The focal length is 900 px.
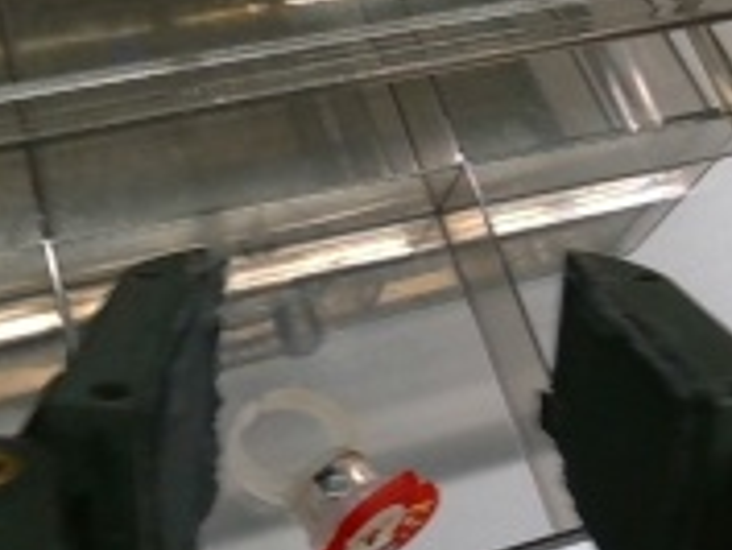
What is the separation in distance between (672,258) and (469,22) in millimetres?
135

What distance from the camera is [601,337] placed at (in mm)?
96

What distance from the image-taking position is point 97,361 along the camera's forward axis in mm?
87

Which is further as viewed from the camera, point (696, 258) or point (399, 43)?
point (696, 258)

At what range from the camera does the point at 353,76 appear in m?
0.148

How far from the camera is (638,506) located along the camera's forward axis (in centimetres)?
8.9

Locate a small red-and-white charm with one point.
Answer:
[374, 527]

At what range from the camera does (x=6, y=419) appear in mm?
206

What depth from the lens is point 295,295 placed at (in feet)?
0.742

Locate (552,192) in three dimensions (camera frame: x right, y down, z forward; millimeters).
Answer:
(43, -19, 212)

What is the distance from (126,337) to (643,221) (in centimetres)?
18.7

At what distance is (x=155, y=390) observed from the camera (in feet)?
0.271

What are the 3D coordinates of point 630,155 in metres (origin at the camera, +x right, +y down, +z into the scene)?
(0.058, -0.026, 0.200)

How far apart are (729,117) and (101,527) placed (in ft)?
0.524

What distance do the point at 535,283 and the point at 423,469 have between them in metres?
0.062

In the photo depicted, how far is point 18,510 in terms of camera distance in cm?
7.0
